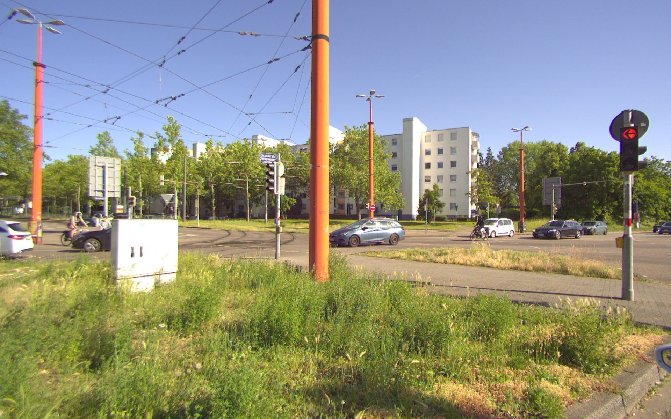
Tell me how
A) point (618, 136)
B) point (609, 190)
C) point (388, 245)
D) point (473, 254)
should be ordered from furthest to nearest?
point (609, 190) → point (388, 245) → point (473, 254) → point (618, 136)

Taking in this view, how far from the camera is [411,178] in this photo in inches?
2775

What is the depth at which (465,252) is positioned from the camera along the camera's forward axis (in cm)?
1197

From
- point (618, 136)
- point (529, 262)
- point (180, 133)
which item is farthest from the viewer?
point (180, 133)

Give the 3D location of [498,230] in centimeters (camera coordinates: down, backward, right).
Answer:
(157, -3016, 1410)

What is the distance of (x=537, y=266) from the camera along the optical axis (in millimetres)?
10233

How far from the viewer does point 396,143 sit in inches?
3002

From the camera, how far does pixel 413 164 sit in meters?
70.7

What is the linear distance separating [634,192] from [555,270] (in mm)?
69567

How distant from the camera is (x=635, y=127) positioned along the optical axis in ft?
21.6

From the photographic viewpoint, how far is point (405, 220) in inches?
2465

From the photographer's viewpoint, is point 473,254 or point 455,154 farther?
point 455,154

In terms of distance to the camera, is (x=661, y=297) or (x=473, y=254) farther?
(x=473, y=254)

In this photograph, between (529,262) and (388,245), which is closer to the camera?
(529,262)

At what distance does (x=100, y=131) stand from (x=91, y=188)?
3309 centimetres

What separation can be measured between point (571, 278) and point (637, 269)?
130 inches

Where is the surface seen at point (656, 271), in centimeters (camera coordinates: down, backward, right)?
(162, -972, 900)

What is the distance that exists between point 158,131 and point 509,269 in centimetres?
4669

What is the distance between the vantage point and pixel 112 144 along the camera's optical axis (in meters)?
56.2

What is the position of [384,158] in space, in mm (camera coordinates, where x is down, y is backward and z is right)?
(-9368, -62881, 8423)

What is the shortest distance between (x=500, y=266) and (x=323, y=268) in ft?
19.8

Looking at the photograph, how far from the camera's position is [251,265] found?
7140 millimetres

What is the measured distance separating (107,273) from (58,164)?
231 ft
